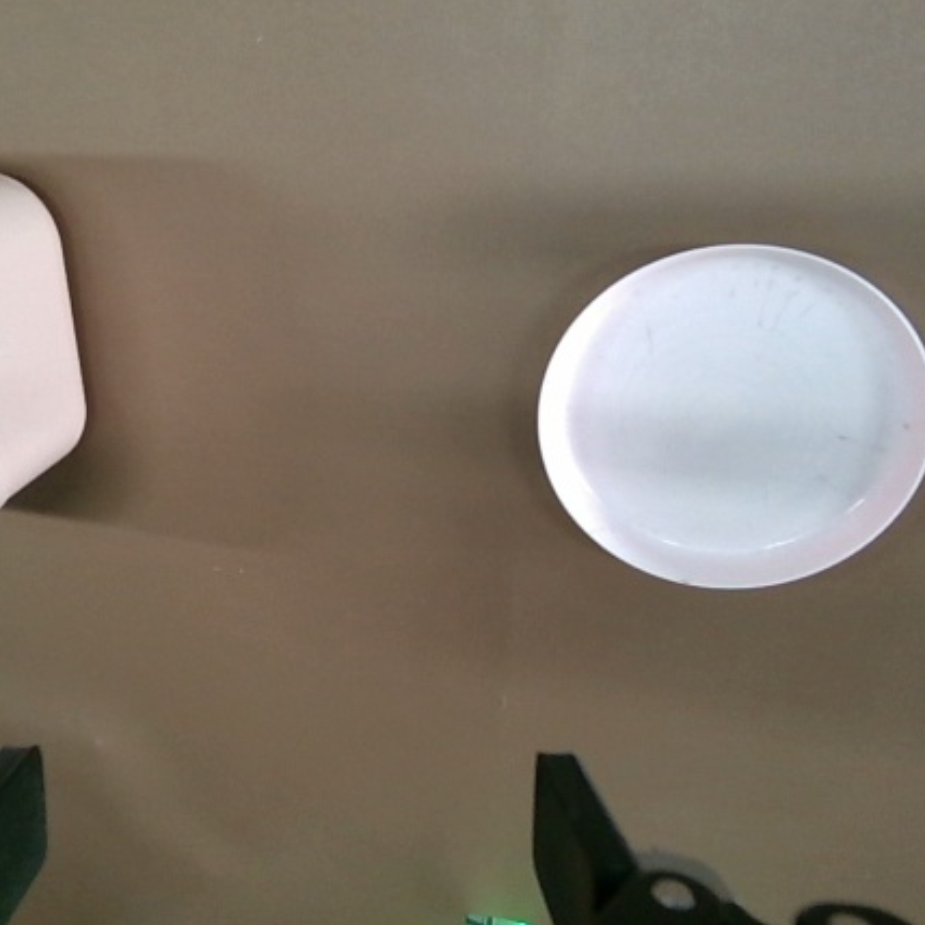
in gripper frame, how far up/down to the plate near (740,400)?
Up by 63 millimeters.
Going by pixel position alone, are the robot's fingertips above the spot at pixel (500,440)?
No.
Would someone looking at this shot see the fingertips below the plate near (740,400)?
Yes.
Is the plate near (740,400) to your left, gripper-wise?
No.
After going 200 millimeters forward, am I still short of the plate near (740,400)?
Yes.
